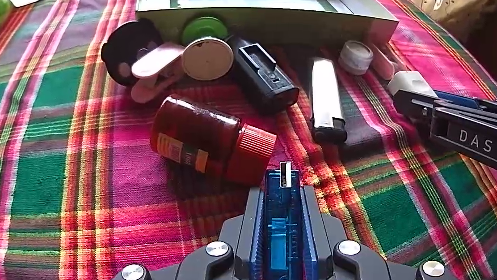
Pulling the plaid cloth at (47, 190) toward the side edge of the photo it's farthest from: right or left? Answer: right
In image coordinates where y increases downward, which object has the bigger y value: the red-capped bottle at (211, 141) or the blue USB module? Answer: the blue USB module
